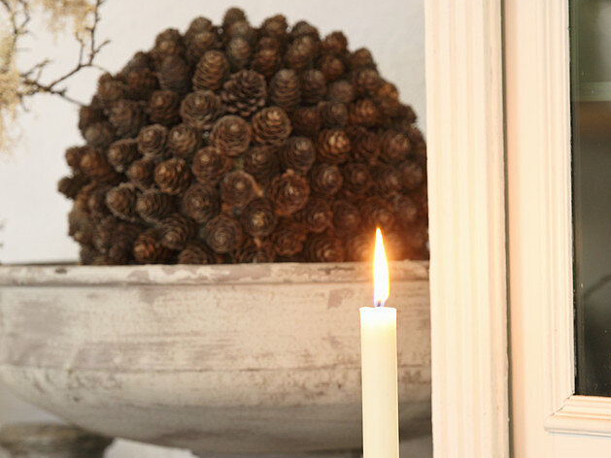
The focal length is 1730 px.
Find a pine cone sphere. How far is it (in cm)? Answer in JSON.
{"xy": [246, 152], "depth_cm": 131.6}
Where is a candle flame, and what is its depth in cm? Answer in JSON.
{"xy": [380, 272], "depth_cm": 99.4}
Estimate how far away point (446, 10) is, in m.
1.079
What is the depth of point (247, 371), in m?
1.246
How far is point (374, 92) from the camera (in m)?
1.380
